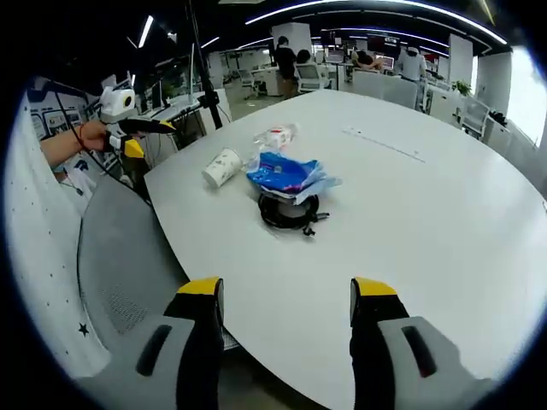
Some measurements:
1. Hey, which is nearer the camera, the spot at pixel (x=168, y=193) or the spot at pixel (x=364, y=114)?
Closer: the spot at pixel (x=168, y=193)
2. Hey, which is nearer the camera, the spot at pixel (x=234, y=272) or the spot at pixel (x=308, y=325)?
Closer: the spot at pixel (x=308, y=325)
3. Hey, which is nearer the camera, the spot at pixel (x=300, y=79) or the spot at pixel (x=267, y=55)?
Closer: the spot at pixel (x=300, y=79)
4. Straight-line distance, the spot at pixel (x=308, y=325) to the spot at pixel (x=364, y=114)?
Around 75.3cm.
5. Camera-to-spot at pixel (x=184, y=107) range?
I'd estimate 54.6cm.
